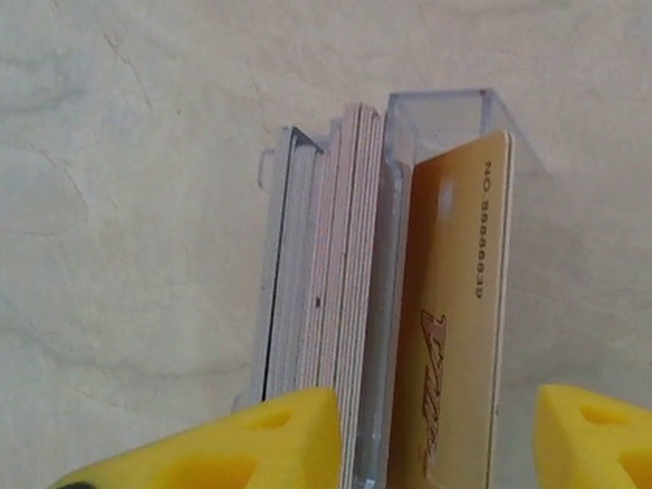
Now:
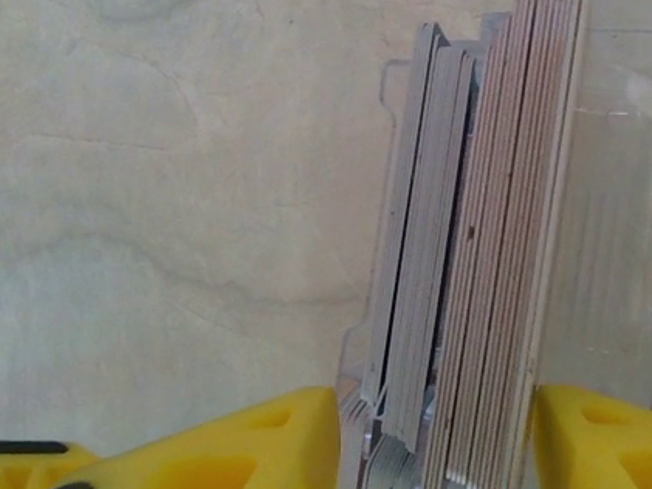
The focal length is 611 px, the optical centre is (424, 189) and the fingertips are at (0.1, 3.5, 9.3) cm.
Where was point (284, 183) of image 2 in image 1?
[175, 262]
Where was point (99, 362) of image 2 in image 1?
out of view
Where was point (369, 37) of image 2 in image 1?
[250, 125]
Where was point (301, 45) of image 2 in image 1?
[188, 133]
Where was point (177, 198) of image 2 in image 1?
[68, 283]
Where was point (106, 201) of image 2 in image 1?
out of view
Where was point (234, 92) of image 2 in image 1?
[124, 177]
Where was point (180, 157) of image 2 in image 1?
[71, 242]
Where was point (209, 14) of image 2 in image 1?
[98, 105]
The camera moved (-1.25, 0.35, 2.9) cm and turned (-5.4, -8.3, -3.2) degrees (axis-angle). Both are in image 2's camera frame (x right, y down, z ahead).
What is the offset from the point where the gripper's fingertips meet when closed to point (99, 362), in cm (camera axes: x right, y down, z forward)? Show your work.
Match in image 1: out of view, so can't triangulate
Depth by eye ≈ 28.3 cm
Right of the camera ≈ -15.2 cm
Down from the camera ≈ 8.1 cm
From the fingertips = (right, down, depth) − fingertips = (-15.2, 8.1, 28.3) − (0.1, 3.5, 9.3) = (-15.3, 4.6, 19.0) cm
Would closing now pinch that exact spot? no
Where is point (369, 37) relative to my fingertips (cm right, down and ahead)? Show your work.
Match in image 1: (250, 125)
Lens distortion: small
Without the rotation = (250, 125) rotated by (5.4, 8.3, 3.2) degrees = (346, 62)
Shift in y = 62 − 37 = 25 px
Pixels from centre = 62 − 189 = -127 px
Depth = (focal length × move down − pixels from centre × move ahead) / shift = (611 × 0.35 − (-127) × 2.9) / 25 = (213.85 − (-368.3)) / 25 = 582.15 / 25 = 23.3 cm
Right of the camera = (x − centre x) × depth / focal length = (369 − 424) × 23.3 / 611 = -2.1 cm
Down from the camera = (y − centre y) × depth / focal length = (37 − 189) × 23.3 / 611 = -5.8 cm
From the fingertips = (right, down, depth) − fingertips = (-2.1, -5.8, 23.3) − (0.1, 3.5, 9.3) = (-2.2, -9.3, 14.0) cm
Would closing now pinch that exact spot? no
